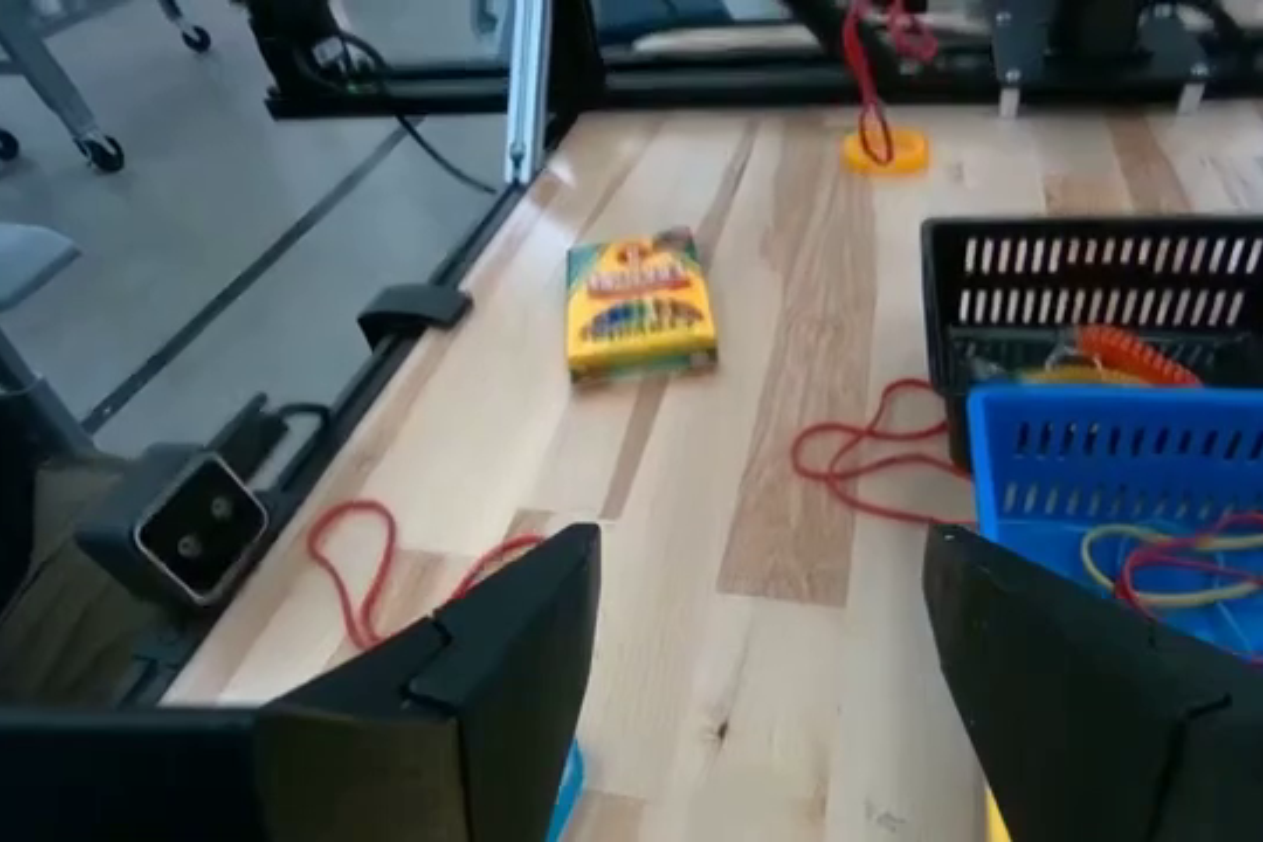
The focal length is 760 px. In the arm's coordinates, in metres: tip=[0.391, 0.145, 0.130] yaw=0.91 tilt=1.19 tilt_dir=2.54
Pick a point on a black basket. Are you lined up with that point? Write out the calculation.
Black basket: at (1254, 295)
Spot straight below the gripper: below the image
Gap right in the image ≈ 0.212 m
Gap up in the image ≈ 0.200 m
Image right, in the arm's axes = (cos(yaw), sin(yaw)) = (cos(0.91), sin(0.91)) = (0.614, 0.790)
Image up, in the arm's axes = (-sin(yaw), cos(yaw)) = (-0.790, 0.614)
Move = gap right × image right + gap up × image up = 0.212 × (0.614, 0.790) + 0.200 × (-0.790, 0.614) = (-0.028, 0.290) m
Goal = tip + move = (0.391, 0.145) + (-0.028, 0.290) = (0.363, 0.435) m
Length of the move = √((-0.028)² + 0.290²) = 0.291 m
Lined up (within 0.02 m)? 0.291 ≥ 0.02, so no
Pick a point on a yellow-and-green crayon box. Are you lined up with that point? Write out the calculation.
Yellow-and-green crayon box: at (639, 326)
Spot straight below the gripper: below the image
Gap right in the image ≈ -0.052 m
Gap up in the image ≈ 0.235 m
Image right, in the arm's axes = (cos(yaw), sin(yaw)) = (cos(0.91), sin(0.91)) = (0.614, 0.790)
Image up, in the arm's axes = (-sin(yaw), cos(yaw)) = (-0.790, 0.614)
Move = gap right × image right + gap up × image up = -0.052 × (0.614, 0.790) + 0.235 × (-0.790, 0.614) = (-0.218, 0.103) m
Goal = tip + move = (0.391, 0.145) + (-0.218, 0.103) = (0.173, 0.248) m
Length of the move = √((-0.218)² + 0.103²) = 0.241 m
Lined up (within 0.02 m)? 0.241 ≥ 0.02, so no
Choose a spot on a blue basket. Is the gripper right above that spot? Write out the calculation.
Blue basket: at (1161, 457)
Spot straight below the gripper: below the image
Gap right in the image ≈ 0.132 m
Gap up in the image ≈ 0.109 m
Image right, in the arm's axes = (cos(yaw), sin(yaw)) = (cos(0.91), sin(0.91)) = (0.614, 0.790)
Image up, in the arm's axes = (-sin(yaw), cos(yaw)) = (-0.790, 0.614)
Move = gap right × image right + gap up × image up = 0.132 × (0.614, 0.790) + 0.109 × (-0.790, 0.614) = (-0.005, 0.171) m
Goal = tip + move = (0.391, 0.145) + (-0.005, 0.171) = (0.386, 0.316) m
Length of the move = √((-0.005)² + 0.171²) = 0.171 m
Lined up (within 0.02 m)? 0.171 ≥ 0.02, so no
